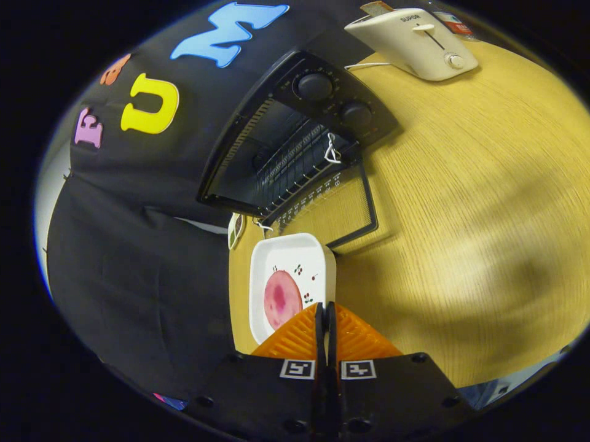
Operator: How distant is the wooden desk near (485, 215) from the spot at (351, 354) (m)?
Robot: 0.177 m
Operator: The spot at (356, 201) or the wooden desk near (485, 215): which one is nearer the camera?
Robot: the wooden desk near (485, 215)
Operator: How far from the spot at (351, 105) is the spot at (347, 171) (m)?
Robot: 0.120 m
